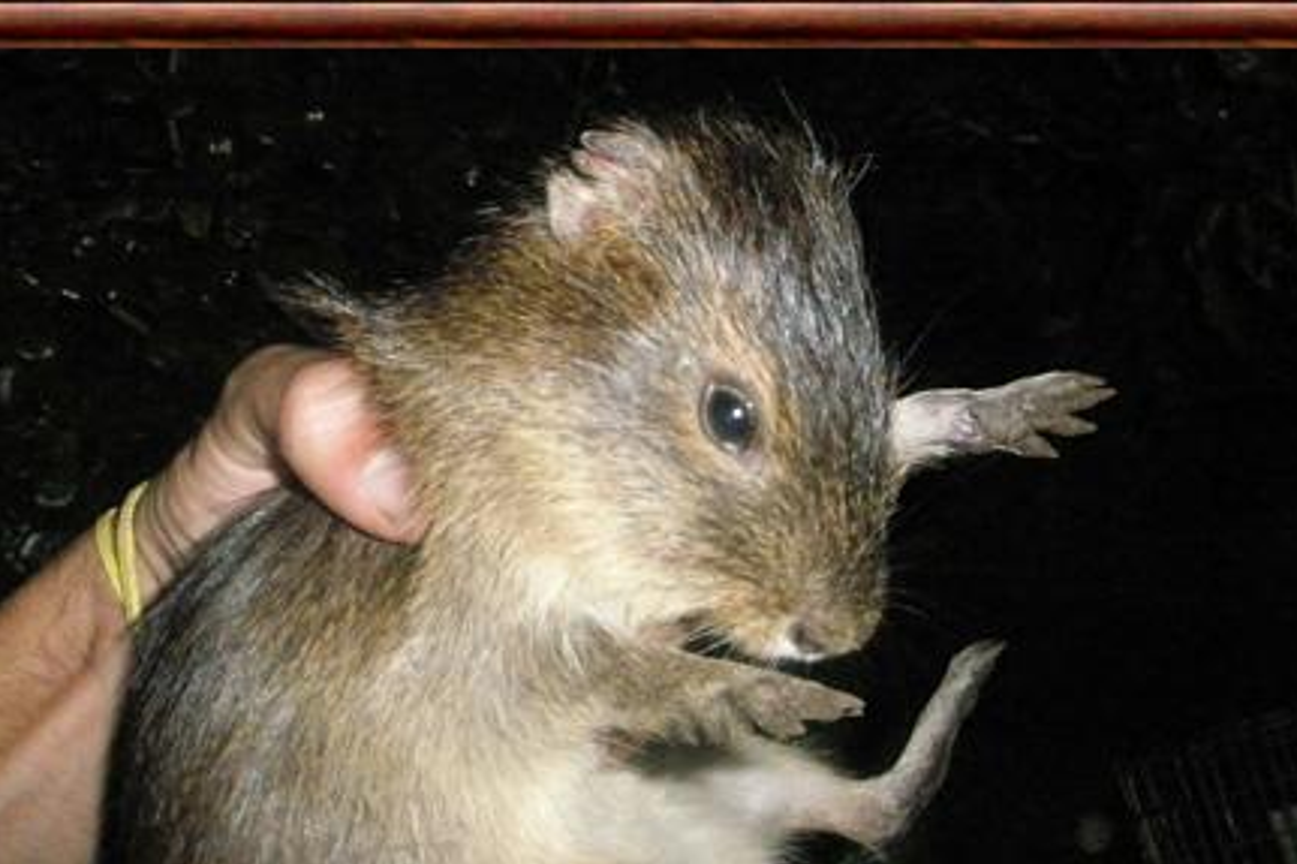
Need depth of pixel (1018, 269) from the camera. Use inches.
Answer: Its depth is about 18.4 in.
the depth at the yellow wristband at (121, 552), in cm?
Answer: It's about 39.2 cm away.
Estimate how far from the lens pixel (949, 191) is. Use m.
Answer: About 0.465 m.
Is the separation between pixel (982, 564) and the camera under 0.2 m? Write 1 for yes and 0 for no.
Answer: 0
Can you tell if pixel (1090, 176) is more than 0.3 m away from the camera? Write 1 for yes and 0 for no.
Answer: 1
